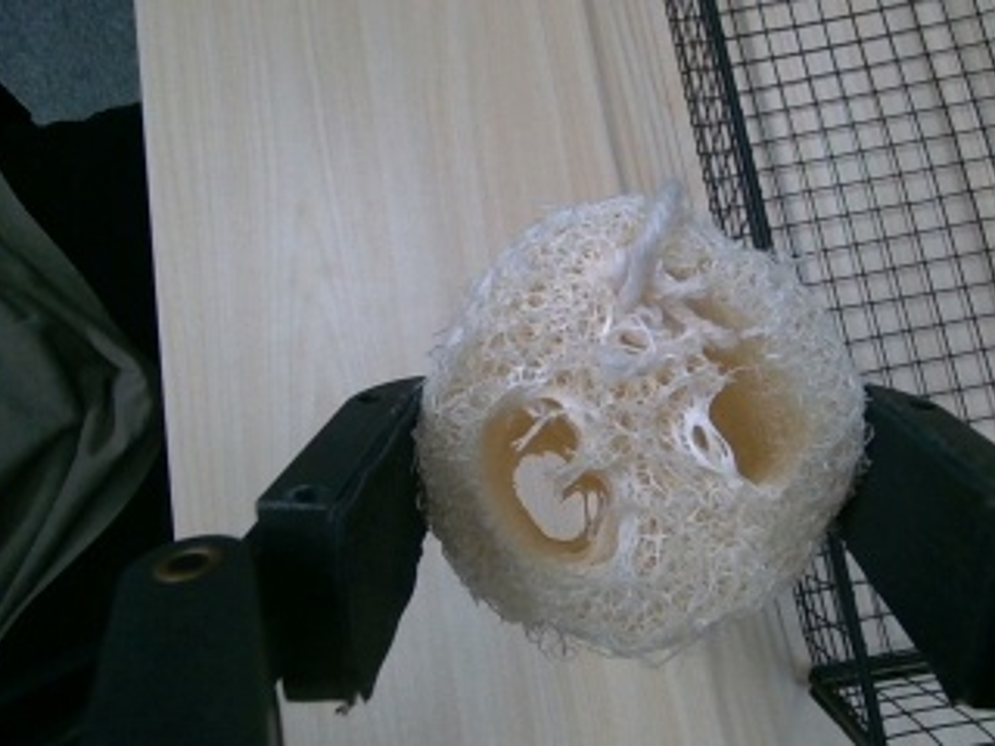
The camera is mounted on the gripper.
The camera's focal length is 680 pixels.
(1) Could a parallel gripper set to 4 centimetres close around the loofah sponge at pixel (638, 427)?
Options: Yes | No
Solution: No
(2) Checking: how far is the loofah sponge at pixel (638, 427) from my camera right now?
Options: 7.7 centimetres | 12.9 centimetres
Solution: 7.7 centimetres
